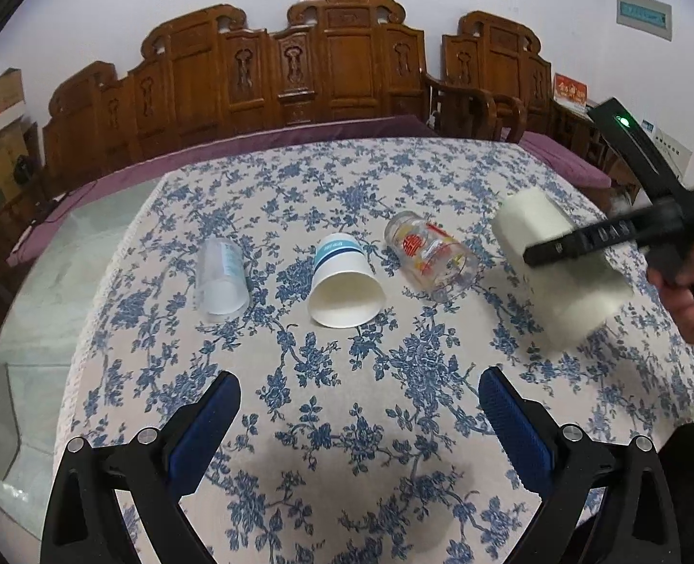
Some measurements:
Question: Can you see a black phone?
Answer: No.

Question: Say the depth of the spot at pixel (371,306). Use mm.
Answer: Roughly 285 millimeters.

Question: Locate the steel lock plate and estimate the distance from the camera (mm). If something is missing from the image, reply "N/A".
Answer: N/A

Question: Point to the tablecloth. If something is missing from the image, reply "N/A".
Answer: (361,443)

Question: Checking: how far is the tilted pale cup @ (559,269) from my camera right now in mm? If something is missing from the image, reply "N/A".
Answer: Roughly 186 millimeters.

